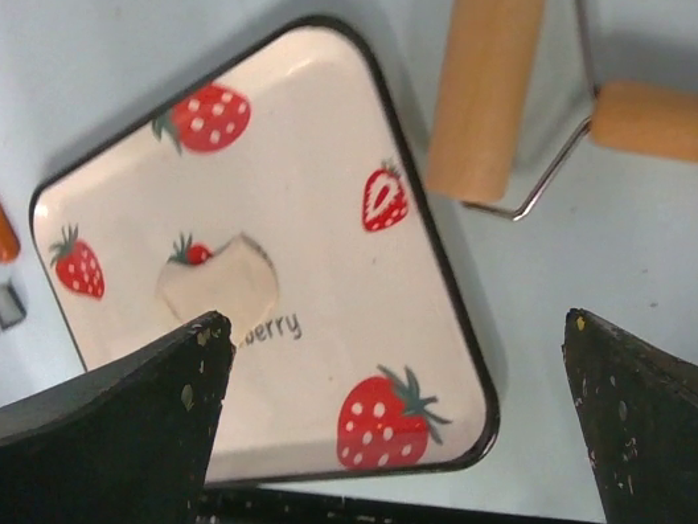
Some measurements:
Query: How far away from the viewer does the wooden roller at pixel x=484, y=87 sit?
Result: 0.240 m
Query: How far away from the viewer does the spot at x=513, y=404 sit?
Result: 0.307 m
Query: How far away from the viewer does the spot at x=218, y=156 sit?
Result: 0.377 m
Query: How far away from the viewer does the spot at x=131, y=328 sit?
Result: 0.471 m
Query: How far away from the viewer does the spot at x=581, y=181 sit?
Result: 0.259 m
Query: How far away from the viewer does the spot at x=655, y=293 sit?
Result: 0.253 m
